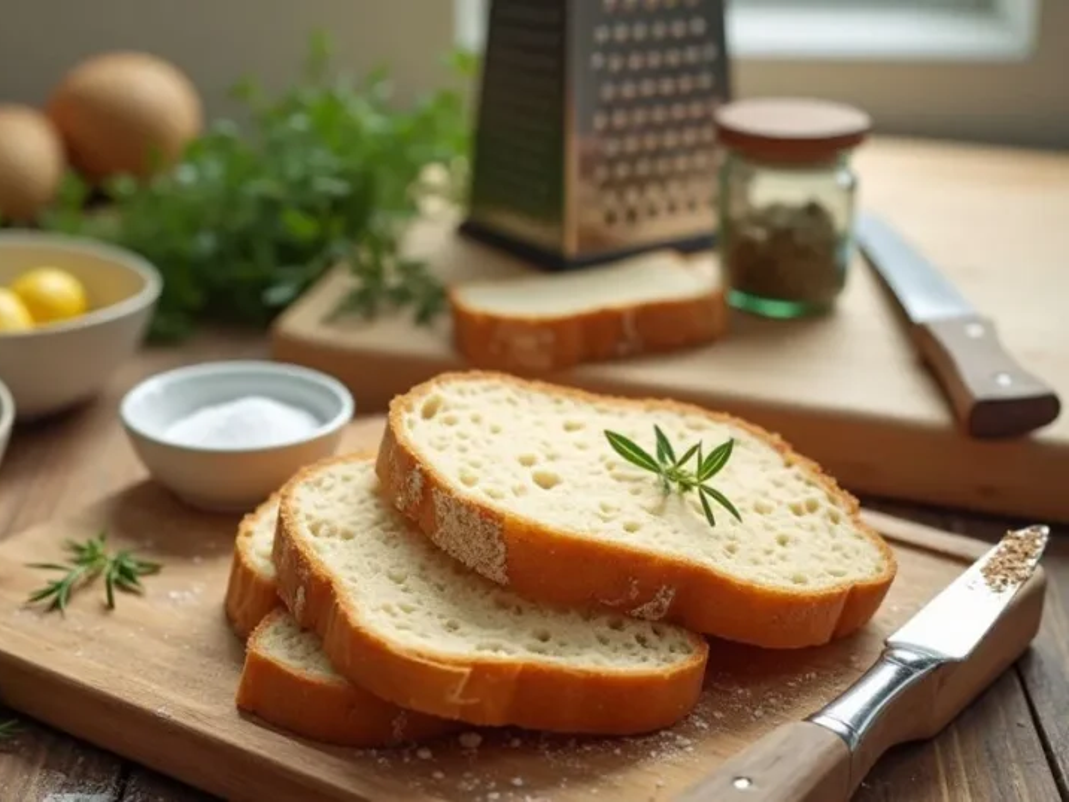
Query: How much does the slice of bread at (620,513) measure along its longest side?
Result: 5.4 inches
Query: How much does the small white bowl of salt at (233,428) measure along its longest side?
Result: 2.6 inches
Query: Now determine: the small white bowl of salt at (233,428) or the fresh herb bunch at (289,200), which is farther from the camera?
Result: The fresh herb bunch
